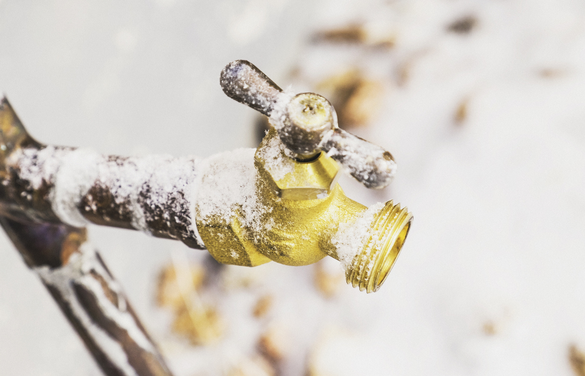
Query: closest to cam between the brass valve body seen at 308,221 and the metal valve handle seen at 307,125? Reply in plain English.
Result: Of the brass valve body seen at 308,221 and the metal valve handle seen at 307,125, the one in front from the camera's view is the metal valve handle.
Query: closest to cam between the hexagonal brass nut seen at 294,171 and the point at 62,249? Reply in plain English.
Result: Of the hexagonal brass nut seen at 294,171 and the point at 62,249, the one in front from the camera's view is the hexagonal brass nut seen at 294,171.
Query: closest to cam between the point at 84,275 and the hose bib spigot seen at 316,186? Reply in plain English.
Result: Of the point at 84,275 and the hose bib spigot seen at 316,186, the one in front from the camera's view is the hose bib spigot seen at 316,186.
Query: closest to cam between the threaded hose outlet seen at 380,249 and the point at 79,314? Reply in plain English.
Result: Of the threaded hose outlet seen at 380,249 and the point at 79,314, the one in front from the camera's view is the threaded hose outlet seen at 380,249.
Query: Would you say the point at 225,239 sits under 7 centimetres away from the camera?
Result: nope
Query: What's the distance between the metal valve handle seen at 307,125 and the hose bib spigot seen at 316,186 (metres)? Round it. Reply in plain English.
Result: The metal valve handle seen at 307,125 and the hose bib spigot seen at 316,186 sit about 0.02 metres from each other.
